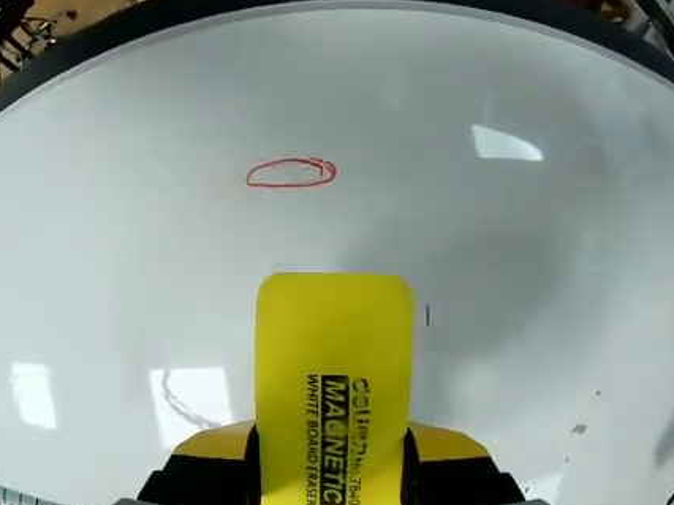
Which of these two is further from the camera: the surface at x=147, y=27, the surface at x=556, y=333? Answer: the surface at x=147, y=27
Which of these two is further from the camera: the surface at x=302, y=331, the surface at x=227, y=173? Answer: the surface at x=227, y=173
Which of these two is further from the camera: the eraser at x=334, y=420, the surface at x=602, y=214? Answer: the surface at x=602, y=214
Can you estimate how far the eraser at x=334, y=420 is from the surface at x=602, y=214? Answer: 0.227 meters
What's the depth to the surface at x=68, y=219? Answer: 0.185 meters
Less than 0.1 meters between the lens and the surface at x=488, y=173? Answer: no
